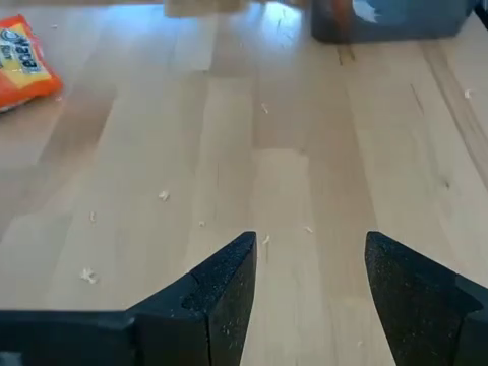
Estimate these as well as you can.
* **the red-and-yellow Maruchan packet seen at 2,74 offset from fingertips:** left 280 millimetres, then up 49 millimetres, then forward 237 millimetres
